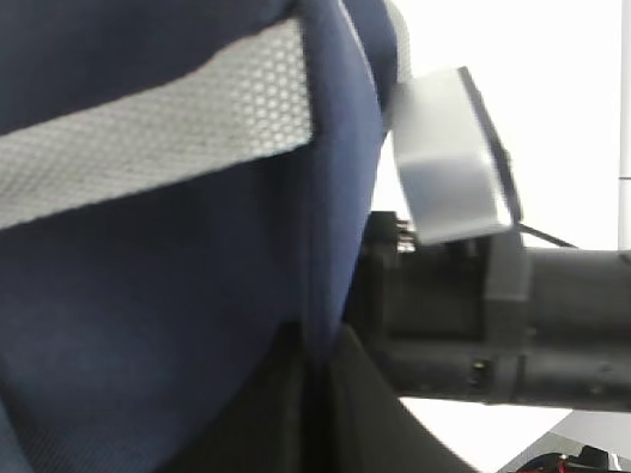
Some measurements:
**Question:** Distance from the grey strap @ (116, 165) to the spot at pixel (149, 201) (metres)? Format: JSON
**Answer:** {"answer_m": 0.019}

**Question:** What's the camera's distance to the grey strap @ (116, 165) (metres)? Format: JSON
**Answer:** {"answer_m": 0.098}

**Question:** is the spot at pixel (149, 201) further away than 0.2 m from cam
Format: JSON
**Answer:** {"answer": false}

**Question:** For this photo, is the spot at pixel (222, 208) or the spot at pixel (14, 167) closer to the camera? Format: JSON
**Answer:** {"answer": "spot at pixel (14, 167)"}

**Question:** Tell me how far into the scene the spot at pixel (601, 314) sits, measured from the camera. Give it in metres. Format: JSON
**Answer:** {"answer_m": 0.185}

**Question:** The spot at pixel (24, 464) is how far from the camera (metres)? Format: JSON
**Answer:** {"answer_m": 0.123}

**Question:** Give me the range from the camera to the spot at pixel (135, 459). Give it in metres. Format: JSON
**Answer:** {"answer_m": 0.127}

**Question:** Need depth of the spot at pixel (593, 193) from the camera. Give it in metres. Format: JSON
**Answer:** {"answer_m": 0.710}

